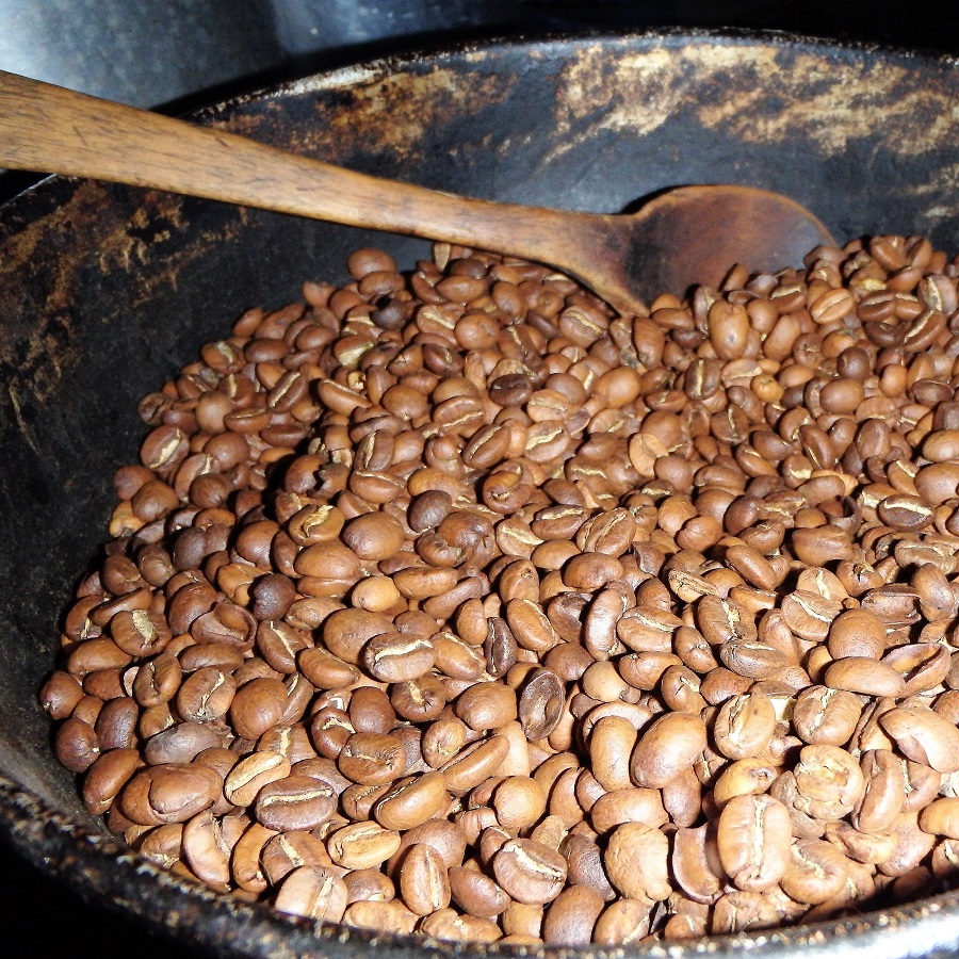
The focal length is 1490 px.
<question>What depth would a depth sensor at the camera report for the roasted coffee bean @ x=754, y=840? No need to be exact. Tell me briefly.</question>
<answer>17 cm.</answer>
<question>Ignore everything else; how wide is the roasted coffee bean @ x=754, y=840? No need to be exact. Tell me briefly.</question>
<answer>Roughly 1 cm.</answer>
